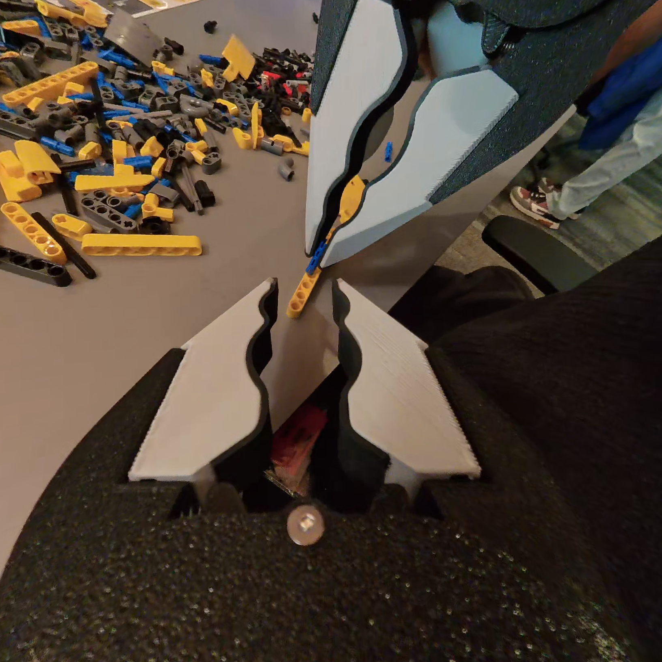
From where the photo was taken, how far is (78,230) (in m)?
0.149

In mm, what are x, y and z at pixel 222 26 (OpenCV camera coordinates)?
(-109, -304, 306)

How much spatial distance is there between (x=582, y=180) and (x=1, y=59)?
215.6cm

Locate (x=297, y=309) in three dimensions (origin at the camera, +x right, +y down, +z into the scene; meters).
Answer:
(-0.019, -0.012, 0.175)

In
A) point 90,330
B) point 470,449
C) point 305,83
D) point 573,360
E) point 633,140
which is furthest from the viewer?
point 633,140

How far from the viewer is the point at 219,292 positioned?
0.168m

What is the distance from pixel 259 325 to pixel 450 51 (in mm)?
122

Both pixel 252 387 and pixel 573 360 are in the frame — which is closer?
pixel 252 387

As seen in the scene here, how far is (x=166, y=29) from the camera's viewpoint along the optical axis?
10.70 inches

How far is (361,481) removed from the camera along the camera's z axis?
7.9 centimetres

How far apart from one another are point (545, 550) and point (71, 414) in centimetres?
15.0

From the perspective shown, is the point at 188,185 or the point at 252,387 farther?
the point at 188,185

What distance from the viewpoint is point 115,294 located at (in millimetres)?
148

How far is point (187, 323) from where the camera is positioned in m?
0.154

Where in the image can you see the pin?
[315, 260]

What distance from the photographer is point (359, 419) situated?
0.249 feet

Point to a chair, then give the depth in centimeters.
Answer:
(539, 251), 43.6 centimeters

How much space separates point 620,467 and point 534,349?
0.069m

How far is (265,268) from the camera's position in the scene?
18.4cm
